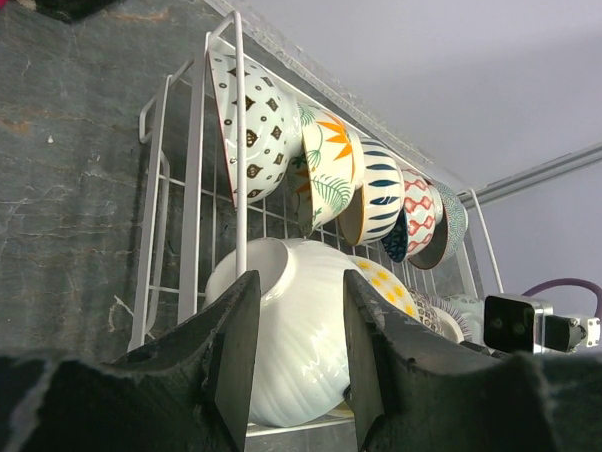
**How far back from the lens is the surface at (290, 52)?**
53.5 cm.

**How long would a straight line from the surface at (290, 52) to the surface at (68, 337) be?**
44.3 cm.

**The surface at (68, 337) vs the surface at (63, 22), which is nearer the lens?**
The surface at (68, 337).

**Find the distance between the surface at (524, 85) and the camera.**
61.5 cm.

**Estimate the real-world distance between the surface at (273, 104) and the surface at (524, 85).**
53.7 cm.

